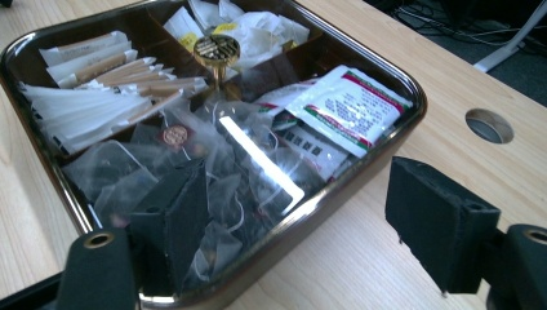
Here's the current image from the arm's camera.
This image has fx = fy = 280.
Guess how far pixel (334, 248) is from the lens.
I'd estimate 210 millimetres.
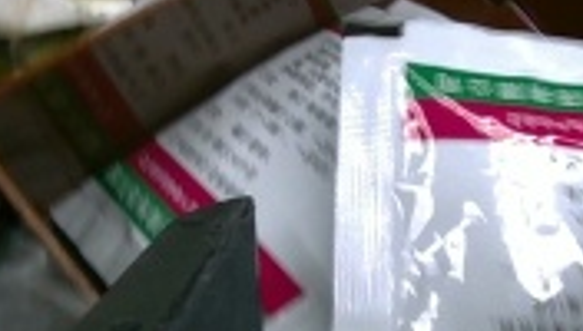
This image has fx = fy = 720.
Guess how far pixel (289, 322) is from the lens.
I'd estimate 105 millimetres.
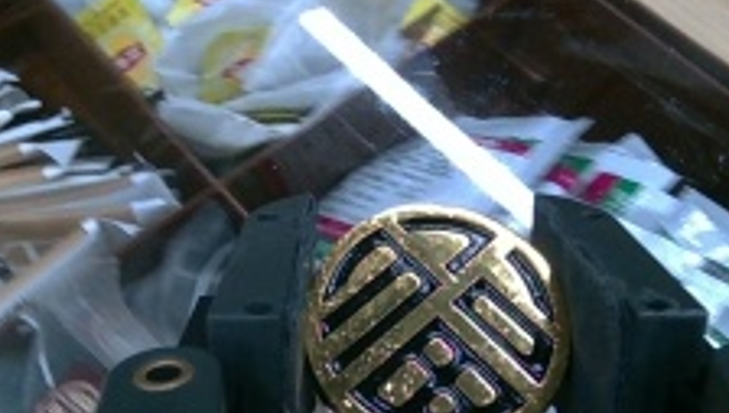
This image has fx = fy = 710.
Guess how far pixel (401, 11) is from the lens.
I'd estimate 231 millimetres.
